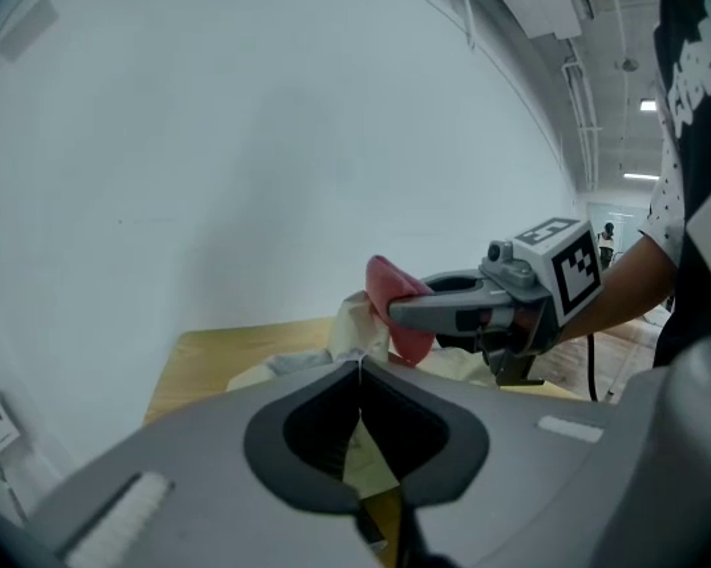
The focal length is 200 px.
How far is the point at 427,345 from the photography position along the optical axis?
0.192m

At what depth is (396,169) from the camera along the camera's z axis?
0.526 meters

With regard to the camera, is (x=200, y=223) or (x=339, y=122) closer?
(x=200, y=223)

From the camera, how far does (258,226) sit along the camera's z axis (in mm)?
402

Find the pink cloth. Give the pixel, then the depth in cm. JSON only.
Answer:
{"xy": [392, 295], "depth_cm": 18.0}

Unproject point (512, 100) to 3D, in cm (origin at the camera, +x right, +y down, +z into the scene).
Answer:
(104.7, -119.0, 78.2)

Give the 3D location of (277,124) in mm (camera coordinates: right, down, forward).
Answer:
(-180, -355, 351)

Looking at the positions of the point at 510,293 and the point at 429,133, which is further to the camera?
the point at 429,133

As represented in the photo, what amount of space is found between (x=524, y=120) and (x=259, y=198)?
1.831 m

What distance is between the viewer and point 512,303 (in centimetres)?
14.2

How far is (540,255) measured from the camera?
0.428ft

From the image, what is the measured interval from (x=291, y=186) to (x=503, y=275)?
0.434 m

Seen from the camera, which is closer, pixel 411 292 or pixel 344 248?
pixel 411 292

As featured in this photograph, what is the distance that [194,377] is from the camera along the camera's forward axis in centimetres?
26.5

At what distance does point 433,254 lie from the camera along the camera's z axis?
68.5cm

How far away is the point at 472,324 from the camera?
0.154 m

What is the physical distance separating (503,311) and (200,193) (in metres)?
0.518

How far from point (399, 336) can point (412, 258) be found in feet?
1.600
